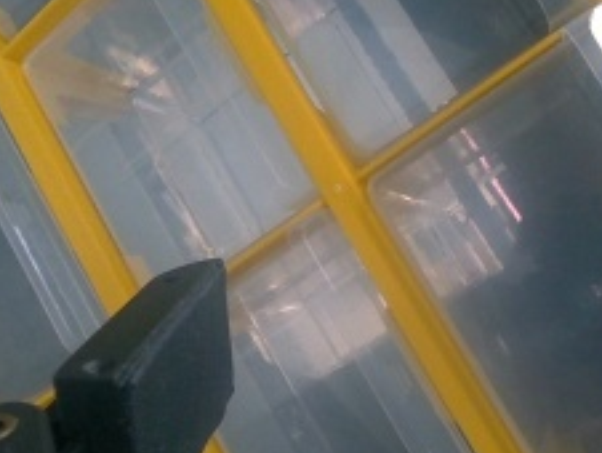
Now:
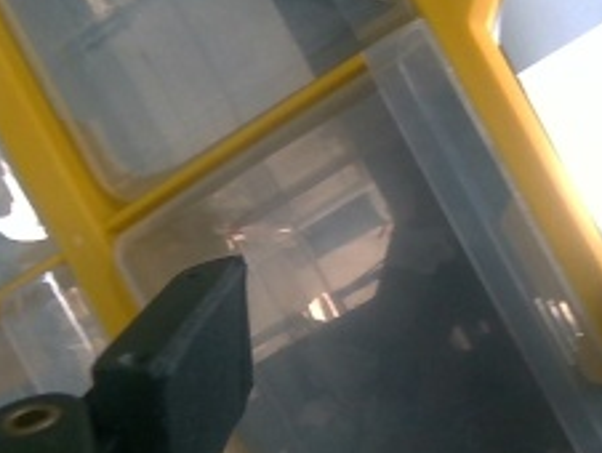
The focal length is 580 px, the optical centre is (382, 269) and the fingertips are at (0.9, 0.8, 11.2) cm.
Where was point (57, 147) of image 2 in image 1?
[321, 125]
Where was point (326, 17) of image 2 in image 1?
[514, 17]
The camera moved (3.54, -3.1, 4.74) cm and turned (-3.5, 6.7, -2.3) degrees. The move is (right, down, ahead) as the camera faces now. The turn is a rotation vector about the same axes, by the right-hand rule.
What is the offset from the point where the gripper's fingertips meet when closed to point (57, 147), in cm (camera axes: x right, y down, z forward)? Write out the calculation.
In image 1: (321, 125)
Lens distortion: small
With the camera's turn undone = (321, 125) rotated by (3.5, -6.7, 2.3) degrees = (256, 80)
Parallax in x = 256 - 57 = 199 px
Pixels from centre = 256 - 382 = -126 px
Depth = (focal length · move right - pixels from centre · move ahead) / parallax = (580 · 3.54 - (-126) · 4.74) / 199 = (2053.2 - (-597.24)) / 199 = 2650.44 / 199 = 13.3 cm
Right of the camera = (x - centre x) · depth / focal length = (57 - 382) · 13.3 / 580 = -7.5 cm
Down from the camera = (y - centre y) · depth / focal length = (147 - 269) · 13.3 / 580 = -2.8 cm
From the fingertips = (right, down, depth) - fingertips = (-7.5, -2.8, 13.3) - (0.9, 0.8, 11.2) = (-8.4, -3.6, 2.1) cm
Between the fingers? no
